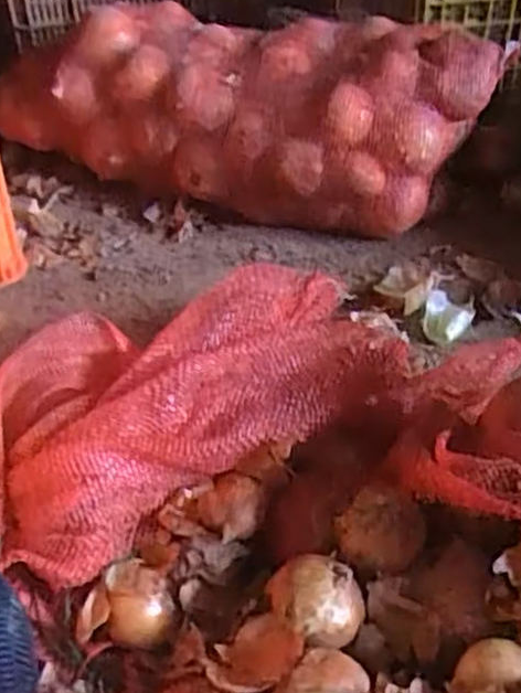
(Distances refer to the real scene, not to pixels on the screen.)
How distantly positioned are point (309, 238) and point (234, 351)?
0.461 meters

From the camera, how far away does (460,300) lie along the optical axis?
1056mm

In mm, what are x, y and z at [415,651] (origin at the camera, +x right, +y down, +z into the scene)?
(122, 240, 645)

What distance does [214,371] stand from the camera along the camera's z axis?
0.766 m

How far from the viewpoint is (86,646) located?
2.241 feet

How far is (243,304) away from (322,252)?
15.43 inches

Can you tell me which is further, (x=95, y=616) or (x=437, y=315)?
(x=437, y=315)

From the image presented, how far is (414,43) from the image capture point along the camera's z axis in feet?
3.403

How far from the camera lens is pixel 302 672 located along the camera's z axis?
0.601 m

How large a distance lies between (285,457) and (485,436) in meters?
0.179

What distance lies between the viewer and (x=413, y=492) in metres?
0.665

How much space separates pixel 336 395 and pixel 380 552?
16.6cm

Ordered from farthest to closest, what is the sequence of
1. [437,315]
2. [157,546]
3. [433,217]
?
[433,217] → [437,315] → [157,546]

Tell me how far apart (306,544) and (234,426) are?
0.121 meters

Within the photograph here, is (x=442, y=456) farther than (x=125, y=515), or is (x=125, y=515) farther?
(x=125, y=515)

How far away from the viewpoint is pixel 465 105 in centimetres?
103.5

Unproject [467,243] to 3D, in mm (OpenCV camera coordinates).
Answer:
(293, -146, 1170)

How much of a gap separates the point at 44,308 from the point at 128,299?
0.351 ft

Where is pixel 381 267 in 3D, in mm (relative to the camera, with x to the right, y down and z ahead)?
(174, -114, 1189)

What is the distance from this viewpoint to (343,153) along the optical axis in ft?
3.479

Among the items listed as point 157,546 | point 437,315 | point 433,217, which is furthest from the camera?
point 433,217

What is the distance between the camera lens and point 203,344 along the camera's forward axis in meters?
0.793

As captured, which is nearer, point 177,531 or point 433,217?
point 177,531
